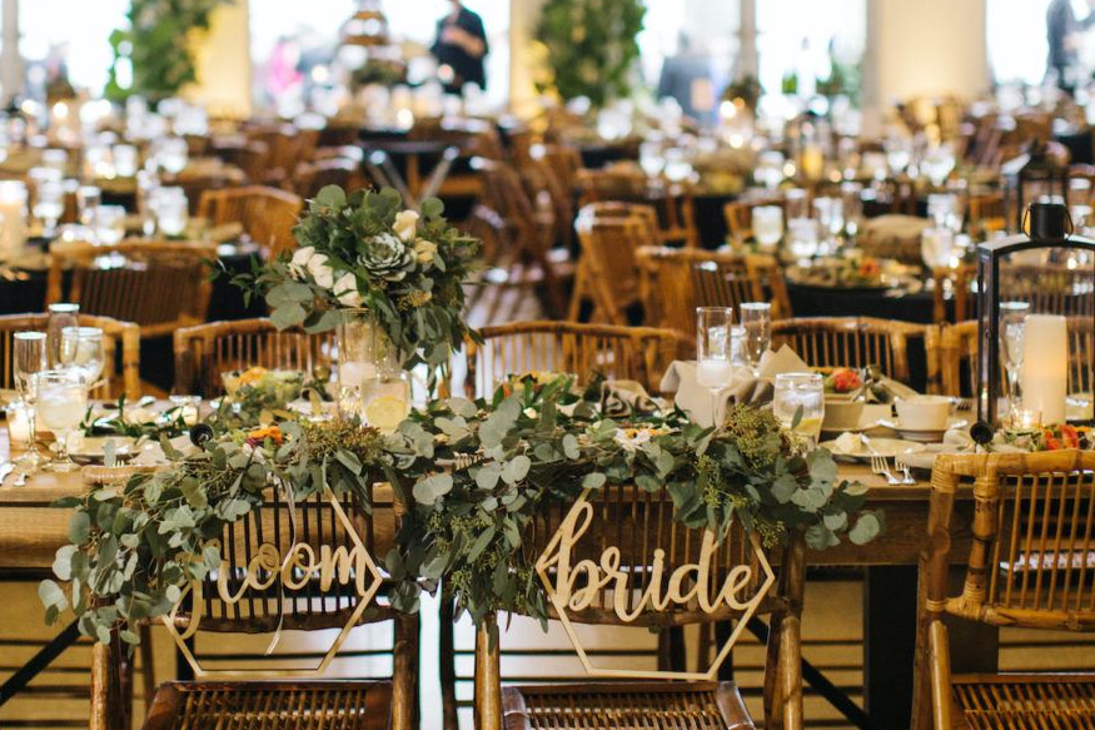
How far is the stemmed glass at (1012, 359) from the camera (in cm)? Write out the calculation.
Edges: (1020, 300), (1009, 415)
Physical size ≈ 21.0 cm
Size in the image = √((1020 − 1009)² + (415 − 300)²) = 116 px
Focal length ≈ 2110 px
Depth = focal length × physical size / size in the image = 2110 × 21.0 / 116 = 382.0 cm
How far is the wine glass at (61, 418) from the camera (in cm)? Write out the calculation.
Edges: (61, 365), (57, 471)
Physical size ≈ 17.7 cm
Size in the image = √((61 − 57)² + (471 − 365)²) = 106 px
Depth = focal length × physical size / size in the image = 2110 × 17.7 / 106 = 352.3 cm
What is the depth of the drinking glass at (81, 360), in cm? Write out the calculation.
Edges: (91, 326), (91, 392)
Physical size ≈ 11.7 cm
Size in the image = 392 − 326 = 66 px
Depth = focal length × physical size / size in the image = 2110 × 11.7 / 66 = 374.0 cm
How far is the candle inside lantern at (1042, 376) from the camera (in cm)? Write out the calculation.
Edges: (1046, 314), (1043, 424)
Physical size ≈ 19.7 cm
Size in the image = √((1046 − 1043)² + (424 − 314)²) = 110 px
Depth = focal length × physical size / size in the image = 2110 × 19.7 / 110 = 377.9 cm
